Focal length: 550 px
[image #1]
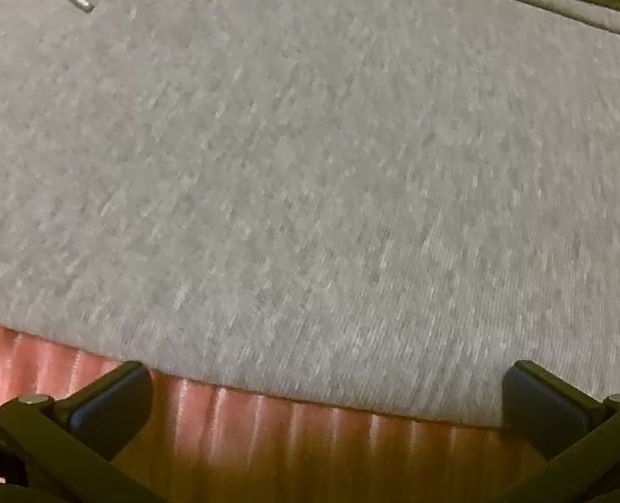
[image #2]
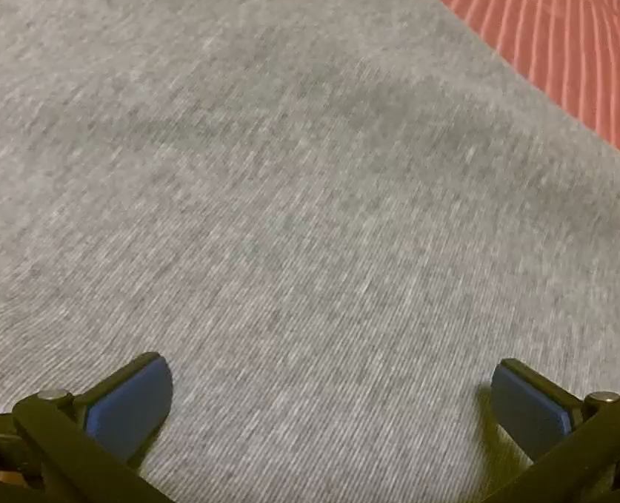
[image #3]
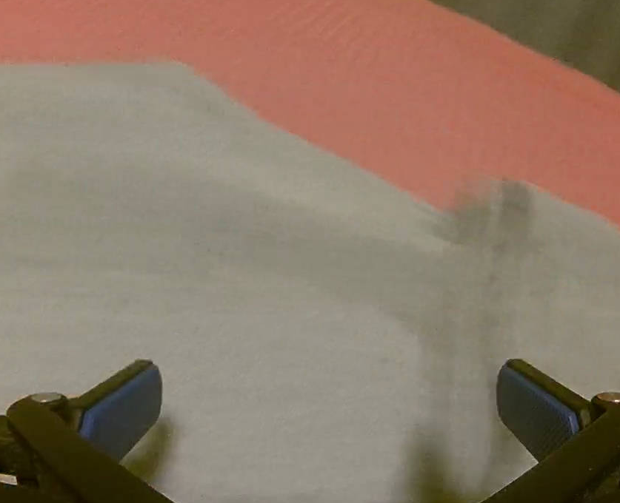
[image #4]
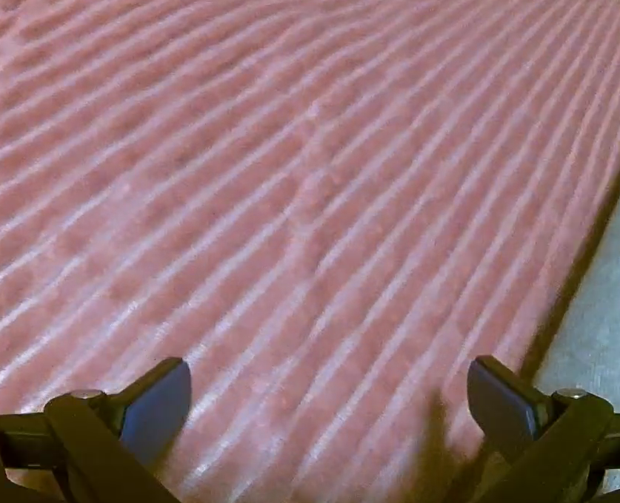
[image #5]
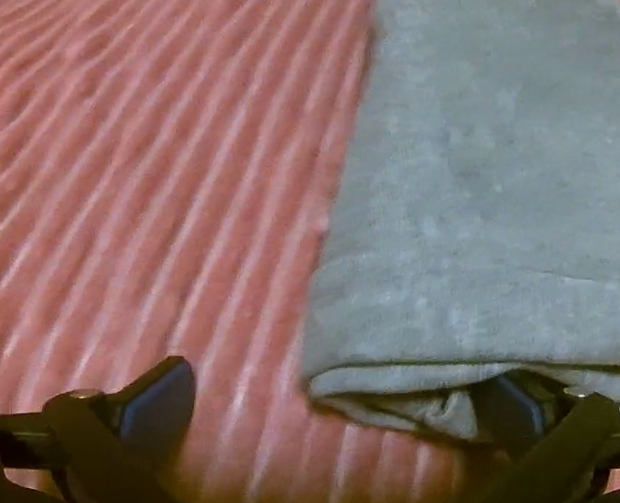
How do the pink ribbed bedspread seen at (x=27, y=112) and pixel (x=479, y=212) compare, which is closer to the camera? pixel (x=479, y=212)
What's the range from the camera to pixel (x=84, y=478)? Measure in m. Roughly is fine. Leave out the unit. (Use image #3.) 0.07
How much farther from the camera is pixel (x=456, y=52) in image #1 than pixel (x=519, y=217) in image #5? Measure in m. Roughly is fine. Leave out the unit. 0.04
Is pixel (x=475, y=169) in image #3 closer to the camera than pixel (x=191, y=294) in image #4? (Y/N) N.
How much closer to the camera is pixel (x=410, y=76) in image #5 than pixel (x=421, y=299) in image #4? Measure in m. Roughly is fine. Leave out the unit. 0.03
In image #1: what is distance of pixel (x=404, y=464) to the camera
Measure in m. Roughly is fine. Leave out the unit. 0.15
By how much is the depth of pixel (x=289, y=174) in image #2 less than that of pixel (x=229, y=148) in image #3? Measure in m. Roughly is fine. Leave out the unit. 0.07
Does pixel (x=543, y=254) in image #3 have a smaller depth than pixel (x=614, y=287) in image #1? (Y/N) N.
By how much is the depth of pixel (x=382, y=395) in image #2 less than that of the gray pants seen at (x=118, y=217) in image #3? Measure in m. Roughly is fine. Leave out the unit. 0.08
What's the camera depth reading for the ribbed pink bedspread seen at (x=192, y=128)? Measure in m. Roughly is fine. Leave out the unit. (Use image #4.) 0.21
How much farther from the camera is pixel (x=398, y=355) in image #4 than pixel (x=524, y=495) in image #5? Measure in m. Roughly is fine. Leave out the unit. 0.13
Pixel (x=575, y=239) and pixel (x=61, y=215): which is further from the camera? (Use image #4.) pixel (x=575, y=239)
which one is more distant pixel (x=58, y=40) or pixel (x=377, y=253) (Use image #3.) pixel (x=58, y=40)
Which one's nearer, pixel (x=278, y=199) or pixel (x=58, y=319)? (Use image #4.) pixel (x=58, y=319)
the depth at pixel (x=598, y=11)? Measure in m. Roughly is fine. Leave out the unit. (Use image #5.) 0.25
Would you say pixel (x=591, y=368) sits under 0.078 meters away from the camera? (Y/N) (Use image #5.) N.
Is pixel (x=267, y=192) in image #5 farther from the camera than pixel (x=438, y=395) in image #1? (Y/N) Y.
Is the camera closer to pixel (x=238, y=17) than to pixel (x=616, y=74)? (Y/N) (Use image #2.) Y.
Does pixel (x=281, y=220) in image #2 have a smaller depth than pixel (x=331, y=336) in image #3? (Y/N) Y.
